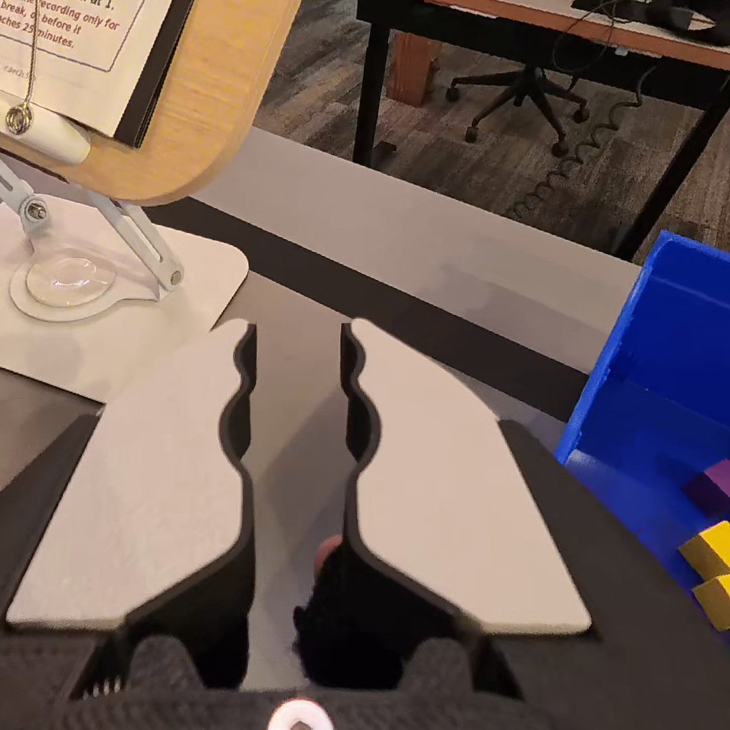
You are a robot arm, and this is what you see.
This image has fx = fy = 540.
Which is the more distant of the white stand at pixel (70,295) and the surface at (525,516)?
the white stand at pixel (70,295)

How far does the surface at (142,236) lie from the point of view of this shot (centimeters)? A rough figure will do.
approximately 32 centimeters

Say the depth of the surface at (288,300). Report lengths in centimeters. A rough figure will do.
approximately 40 centimeters

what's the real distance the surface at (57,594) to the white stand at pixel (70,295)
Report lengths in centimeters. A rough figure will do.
approximately 35 centimeters

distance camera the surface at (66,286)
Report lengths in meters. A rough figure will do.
approximately 0.36 meters

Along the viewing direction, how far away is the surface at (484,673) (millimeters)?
approximately 67 millimeters

